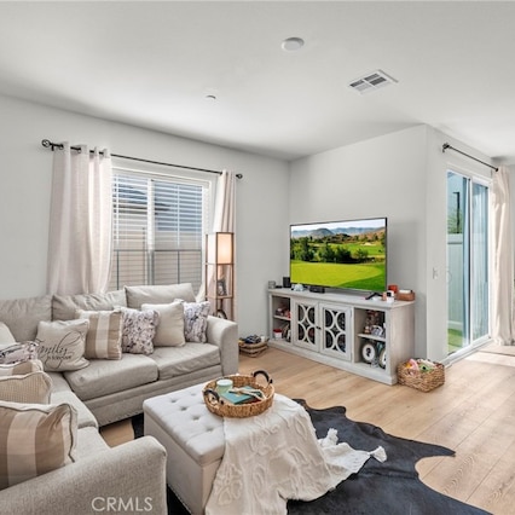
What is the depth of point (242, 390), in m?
1.856
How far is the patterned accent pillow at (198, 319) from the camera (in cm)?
323.2
